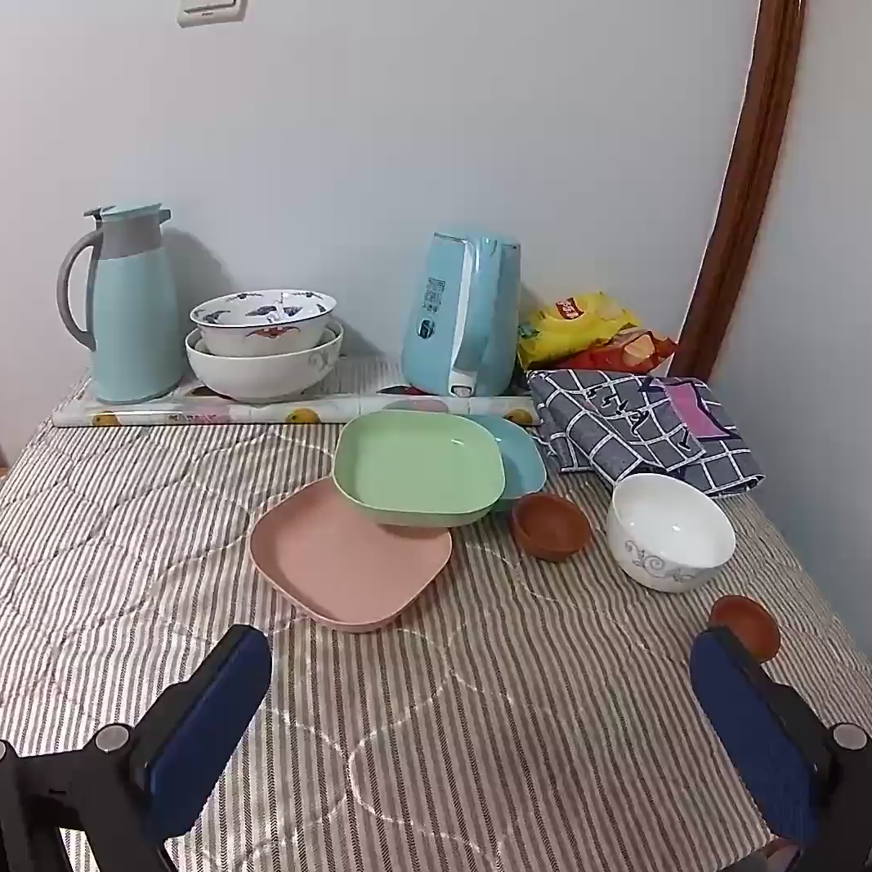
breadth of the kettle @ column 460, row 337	12.8 cm
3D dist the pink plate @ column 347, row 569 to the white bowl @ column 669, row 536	29.3 cm
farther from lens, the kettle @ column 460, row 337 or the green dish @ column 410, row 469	the kettle
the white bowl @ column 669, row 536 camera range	45.3 cm
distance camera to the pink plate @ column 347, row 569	38.6 cm
